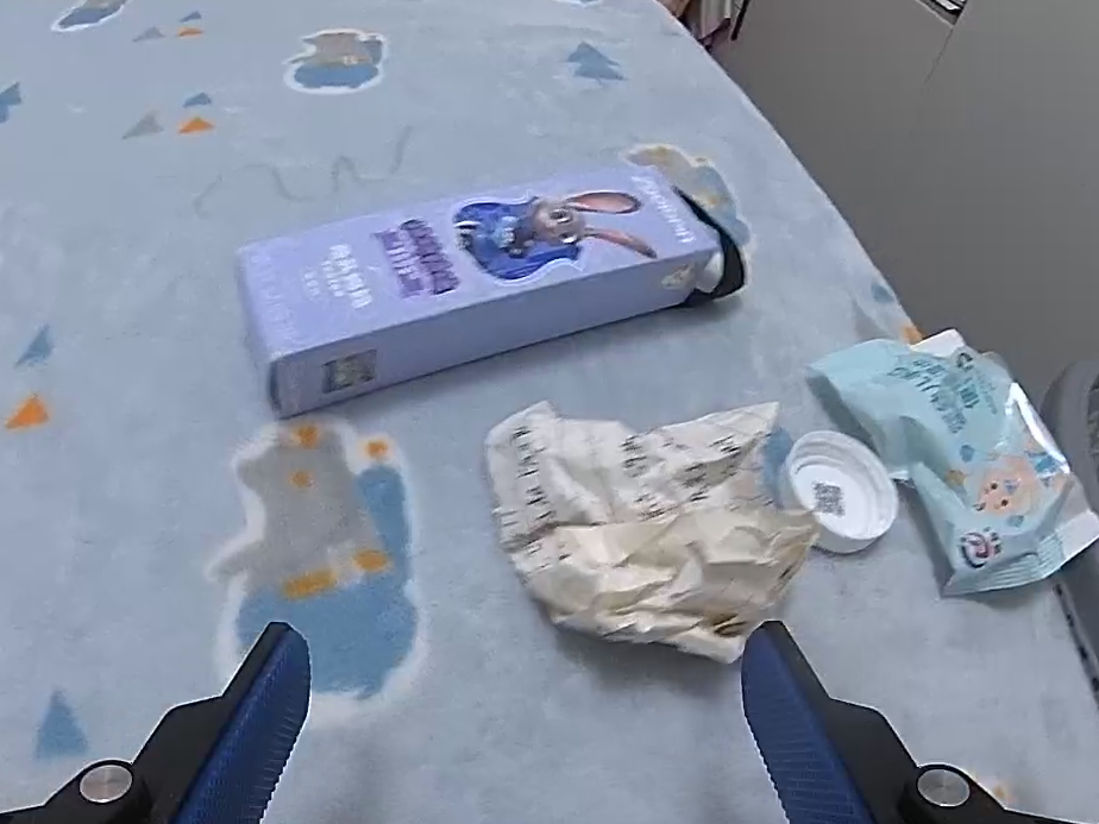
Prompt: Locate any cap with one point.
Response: column 840, row 495

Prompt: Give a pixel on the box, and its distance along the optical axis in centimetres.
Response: column 475, row 281, 21 cm

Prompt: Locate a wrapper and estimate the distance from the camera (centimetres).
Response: column 956, row 459, 21 cm

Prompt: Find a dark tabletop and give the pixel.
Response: I'd need a view that shows the dark tabletop, and this one doesn't.

